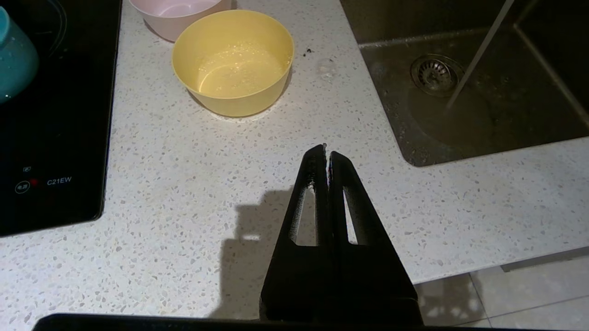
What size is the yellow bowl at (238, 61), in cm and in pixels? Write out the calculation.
True span ≈ 12.1 cm
Opposite edges: (202, 17), (273, 103)
Span in pixels = √((273 − 202)² + (103 − 17)²) = 112 px
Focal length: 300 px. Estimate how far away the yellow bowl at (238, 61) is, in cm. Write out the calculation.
Distance = focal length × true span / span in pixels = 300 × 12.1 / 112 = 32.4 cm
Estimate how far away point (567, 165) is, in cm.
29.3
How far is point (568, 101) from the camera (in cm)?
59.4
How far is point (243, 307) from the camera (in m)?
0.237
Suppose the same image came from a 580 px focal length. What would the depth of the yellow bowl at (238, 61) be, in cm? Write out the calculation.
Distance = focal length × true span / span in pixels = 580 × 12.1 / 112 = 62.7 cm
